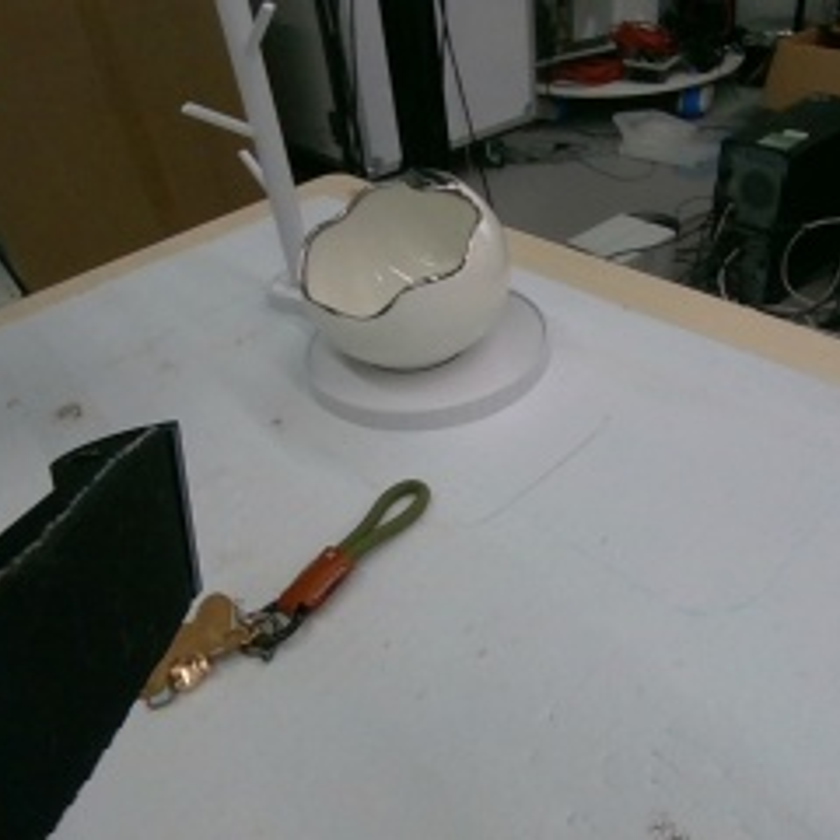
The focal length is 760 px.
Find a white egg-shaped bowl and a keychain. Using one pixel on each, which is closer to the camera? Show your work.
White egg-shaped bowl: pixel (414, 309), depth ~ 43.7 cm
Keychain: pixel (225, 631), depth ~ 34.5 cm
Depths: 34.5 < 43.7
Answer: keychain
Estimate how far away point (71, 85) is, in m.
1.79
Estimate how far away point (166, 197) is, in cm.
205.1
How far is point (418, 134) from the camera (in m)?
1.56
